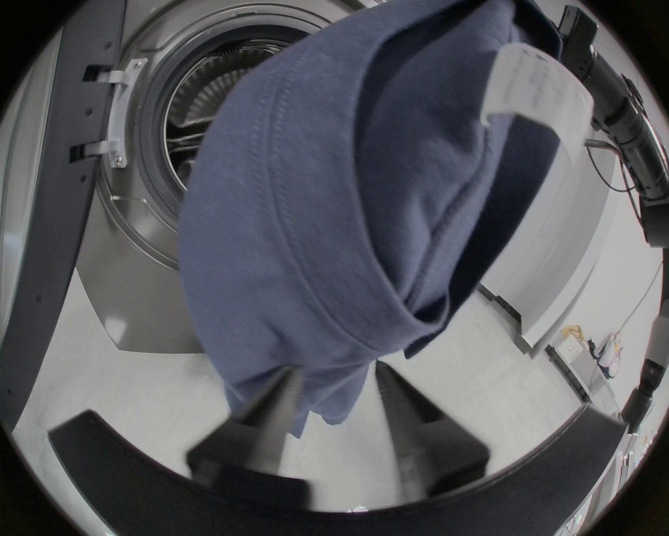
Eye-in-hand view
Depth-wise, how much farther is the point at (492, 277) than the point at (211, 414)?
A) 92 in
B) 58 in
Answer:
B
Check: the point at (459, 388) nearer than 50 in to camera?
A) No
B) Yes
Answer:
B
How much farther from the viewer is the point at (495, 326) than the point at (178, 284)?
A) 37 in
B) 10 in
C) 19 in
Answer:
A
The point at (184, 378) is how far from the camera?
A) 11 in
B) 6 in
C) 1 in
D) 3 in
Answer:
A
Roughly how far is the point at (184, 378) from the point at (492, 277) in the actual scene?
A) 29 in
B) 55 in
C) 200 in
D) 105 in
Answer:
D
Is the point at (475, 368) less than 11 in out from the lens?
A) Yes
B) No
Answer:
B
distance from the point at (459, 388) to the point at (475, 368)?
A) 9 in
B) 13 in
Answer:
A
